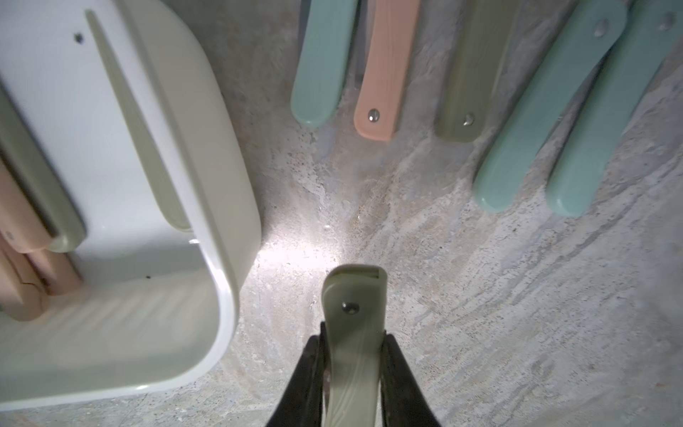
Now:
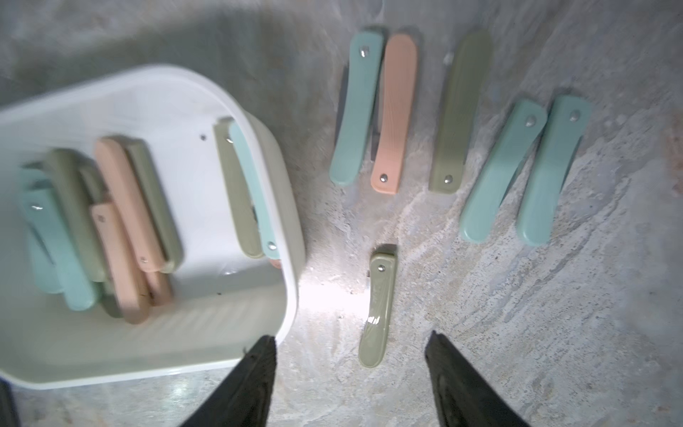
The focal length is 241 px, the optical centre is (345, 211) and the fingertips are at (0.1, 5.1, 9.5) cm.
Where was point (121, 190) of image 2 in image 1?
out of view
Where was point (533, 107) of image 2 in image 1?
[608, 5]
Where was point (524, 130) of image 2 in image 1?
[589, 43]
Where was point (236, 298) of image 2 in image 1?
[171, 283]
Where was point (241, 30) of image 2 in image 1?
out of view
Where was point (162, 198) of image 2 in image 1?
[31, 144]
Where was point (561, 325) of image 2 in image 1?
[576, 307]
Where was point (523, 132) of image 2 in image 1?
[586, 47]
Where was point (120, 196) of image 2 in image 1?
out of view
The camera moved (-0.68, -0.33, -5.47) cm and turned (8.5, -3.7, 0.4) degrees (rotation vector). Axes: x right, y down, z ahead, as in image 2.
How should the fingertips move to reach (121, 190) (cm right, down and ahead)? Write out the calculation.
In image 1: out of view, so can't triangulate
Depth by eye ≈ 17.9 cm
Right of the camera ≈ -16.8 cm
Down from the camera ≈ -1.5 cm
Offset = (right, down, depth) - fingertips = (-16.8, -1.5, 17.9) - (0.1, 5.1, 9.5) = (-16.9, -6.6, 8.4) cm
Would closing now pinch that exact spot? no
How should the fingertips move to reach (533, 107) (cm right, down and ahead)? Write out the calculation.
In image 1: (608, 5)
Lens distortion: small
Corrected for the turn = (608, 5) rotated by (-8.5, 3.7, -0.4) degrees = (611, 47)
Disparity in x = 611 - 533 = 78 px
Pixels from centre = 611 - 345 = 266 px
Depth = (focal length · move right - pixels from centre · move ahead) / disparity = (241 · (-0.68) - 266 · (-5.47)) / 78 = (-163.88 - (-1455.02)) / 78 = 1291.14 / 78 = 16.6 cm
Right of the camera ≈ 12.9 cm
Down from the camera ≈ -6.7 cm
Offset = (right, down, depth) - fingertips = (12.9, -6.7, 16.6) - (0.1, 5.1, 9.5) = (12.8, -11.8, 7.1) cm
Would closing now pinch that exact spot? no
